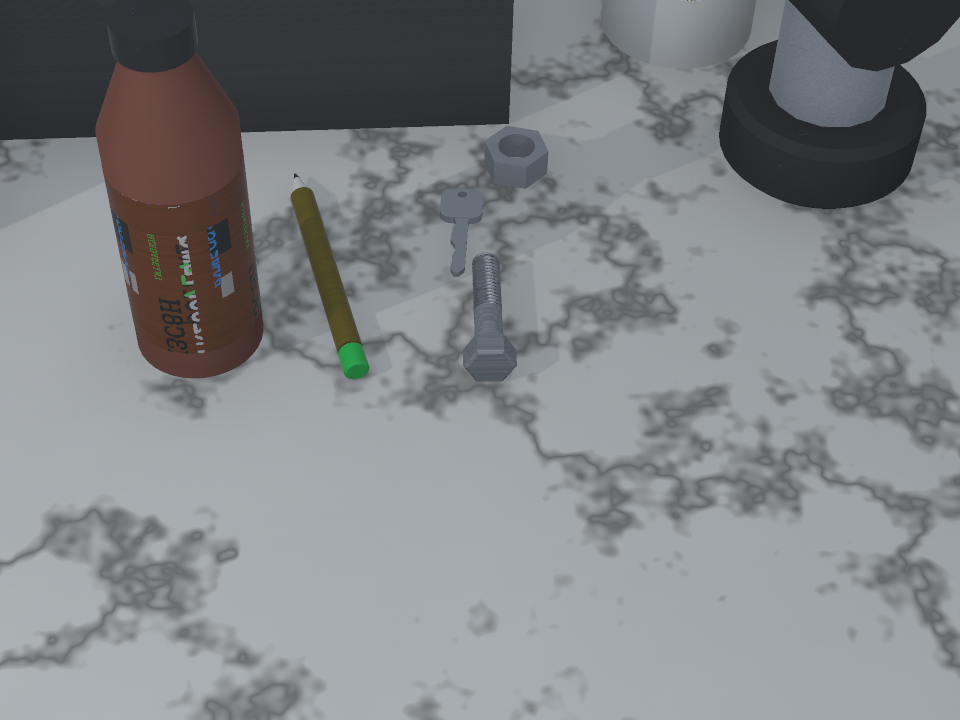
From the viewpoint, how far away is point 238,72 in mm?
742

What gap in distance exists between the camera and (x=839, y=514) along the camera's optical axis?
62.4cm

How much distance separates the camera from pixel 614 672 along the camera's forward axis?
0.576 meters

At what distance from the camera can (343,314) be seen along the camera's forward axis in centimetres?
67.5

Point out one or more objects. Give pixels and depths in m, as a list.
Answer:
- bottle [178,194]: 0.591 m
- pen [328,282]: 0.688 m

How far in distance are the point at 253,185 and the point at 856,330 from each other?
0.274 meters

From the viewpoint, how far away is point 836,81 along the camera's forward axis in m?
0.705

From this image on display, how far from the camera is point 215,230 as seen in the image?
611 millimetres

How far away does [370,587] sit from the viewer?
1.963 feet

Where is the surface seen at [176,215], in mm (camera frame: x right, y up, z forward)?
(-111, 53, 598)

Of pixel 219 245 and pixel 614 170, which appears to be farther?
pixel 614 170

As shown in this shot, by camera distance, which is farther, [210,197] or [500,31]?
[500,31]

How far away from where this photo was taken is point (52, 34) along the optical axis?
2.361 feet

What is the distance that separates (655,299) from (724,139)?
0.100m

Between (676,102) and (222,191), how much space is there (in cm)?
27.2

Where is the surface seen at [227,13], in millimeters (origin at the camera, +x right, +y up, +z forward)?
(-110, 152, 718)

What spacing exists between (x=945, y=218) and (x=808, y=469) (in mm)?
165

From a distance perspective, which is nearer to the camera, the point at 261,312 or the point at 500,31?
the point at 261,312
